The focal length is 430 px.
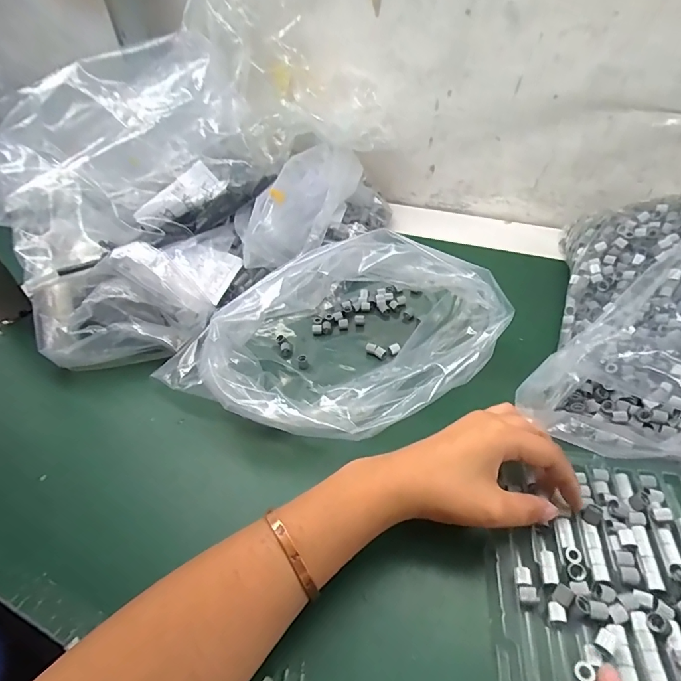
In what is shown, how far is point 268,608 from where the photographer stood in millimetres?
222

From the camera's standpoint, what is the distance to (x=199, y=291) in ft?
1.294

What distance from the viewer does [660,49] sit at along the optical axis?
406mm

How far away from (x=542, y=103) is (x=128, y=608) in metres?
0.569

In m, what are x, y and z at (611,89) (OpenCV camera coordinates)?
(0.275, -0.255, 0.441)

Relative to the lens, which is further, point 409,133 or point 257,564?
point 409,133

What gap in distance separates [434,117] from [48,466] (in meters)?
0.557

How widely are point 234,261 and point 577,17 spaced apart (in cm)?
40.9

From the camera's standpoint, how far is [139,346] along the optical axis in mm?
391

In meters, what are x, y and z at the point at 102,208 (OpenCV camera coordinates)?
(-0.249, -0.138, 0.454)

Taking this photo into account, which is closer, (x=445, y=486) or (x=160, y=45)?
(x=445, y=486)

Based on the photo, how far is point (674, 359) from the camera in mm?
345

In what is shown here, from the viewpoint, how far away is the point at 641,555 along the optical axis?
25.7cm

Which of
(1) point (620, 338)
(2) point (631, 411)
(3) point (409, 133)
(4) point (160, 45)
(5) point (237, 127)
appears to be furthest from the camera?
(3) point (409, 133)

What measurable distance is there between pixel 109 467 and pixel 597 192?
589 mm

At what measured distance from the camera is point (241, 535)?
241 millimetres

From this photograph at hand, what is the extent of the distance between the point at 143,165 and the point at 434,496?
413mm

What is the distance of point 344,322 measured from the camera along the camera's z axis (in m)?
0.435

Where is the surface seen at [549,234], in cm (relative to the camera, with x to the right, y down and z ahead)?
(25.8, -13.1, 53.8)

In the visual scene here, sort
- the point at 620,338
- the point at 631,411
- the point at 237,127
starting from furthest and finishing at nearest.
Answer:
the point at 237,127 > the point at 620,338 > the point at 631,411

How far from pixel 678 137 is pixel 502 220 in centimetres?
18.8

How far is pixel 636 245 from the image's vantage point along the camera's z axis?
1.288ft

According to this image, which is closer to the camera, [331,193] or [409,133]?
[331,193]
